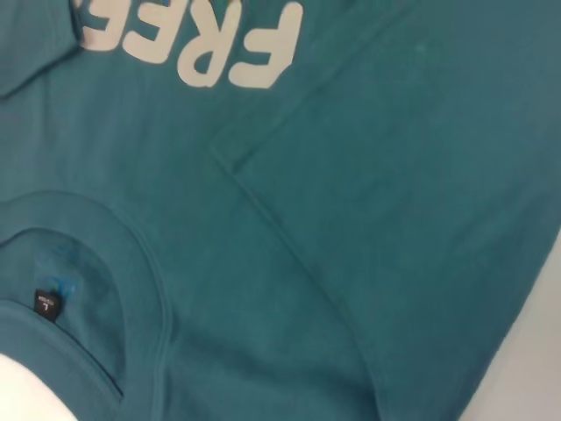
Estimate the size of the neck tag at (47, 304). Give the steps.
Physical size ≈ 1.5 cm
Edge pixels: (46, 318), (49, 292)
Size in the image = √((49 - 46)² + (318 - 292)²) = 26 px
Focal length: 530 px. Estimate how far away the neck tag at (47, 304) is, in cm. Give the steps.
Distance from the camera = focal length · physical size / size in the image = 530 · 1.5 / 26 = 30.6 cm
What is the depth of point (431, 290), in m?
0.228
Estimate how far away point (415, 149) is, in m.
0.244
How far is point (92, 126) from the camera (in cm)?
31.9
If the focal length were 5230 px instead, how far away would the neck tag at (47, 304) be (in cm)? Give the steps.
Distance from the camera = focal length · physical size / size in the image = 5230 · 1.5 / 26 = 301.7 cm
